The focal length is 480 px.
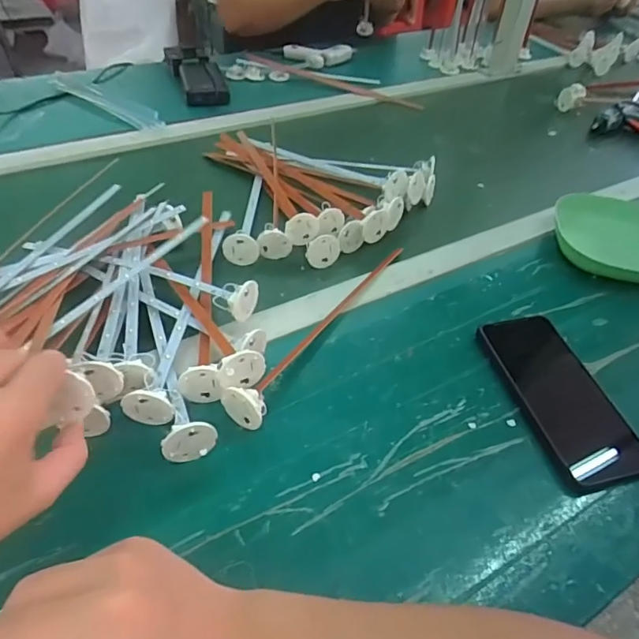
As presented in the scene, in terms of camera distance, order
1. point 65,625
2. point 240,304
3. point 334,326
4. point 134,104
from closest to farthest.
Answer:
point 65,625, point 240,304, point 334,326, point 134,104

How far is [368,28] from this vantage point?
3.967 ft

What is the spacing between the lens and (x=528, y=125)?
2.937ft

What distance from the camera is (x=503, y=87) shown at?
3.468ft

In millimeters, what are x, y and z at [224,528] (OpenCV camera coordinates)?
(-65, 142, 328)

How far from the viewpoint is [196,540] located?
32.0cm

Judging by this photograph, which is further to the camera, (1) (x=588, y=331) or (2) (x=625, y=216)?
(2) (x=625, y=216)

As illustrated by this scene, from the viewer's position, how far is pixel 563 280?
21.19 inches

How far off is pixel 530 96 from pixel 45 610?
3.723 feet

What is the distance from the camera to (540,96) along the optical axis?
994mm

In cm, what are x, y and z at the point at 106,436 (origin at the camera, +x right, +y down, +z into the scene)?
(-16.0, 8.8, 36.1)

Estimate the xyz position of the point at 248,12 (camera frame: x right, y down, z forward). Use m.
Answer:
(-0.165, -0.711, 1.115)

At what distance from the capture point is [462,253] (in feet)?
1.881

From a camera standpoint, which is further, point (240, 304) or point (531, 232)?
point (531, 232)

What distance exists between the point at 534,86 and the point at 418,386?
0.913 meters

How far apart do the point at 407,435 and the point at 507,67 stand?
3.320 ft

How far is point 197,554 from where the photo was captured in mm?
314

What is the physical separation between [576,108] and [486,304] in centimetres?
68.2

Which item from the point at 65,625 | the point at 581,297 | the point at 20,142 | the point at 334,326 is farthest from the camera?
the point at 20,142

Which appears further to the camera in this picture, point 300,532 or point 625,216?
point 625,216

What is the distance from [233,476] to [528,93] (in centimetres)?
101.6

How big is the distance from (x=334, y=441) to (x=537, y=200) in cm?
46.3

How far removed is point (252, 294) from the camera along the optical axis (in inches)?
17.45
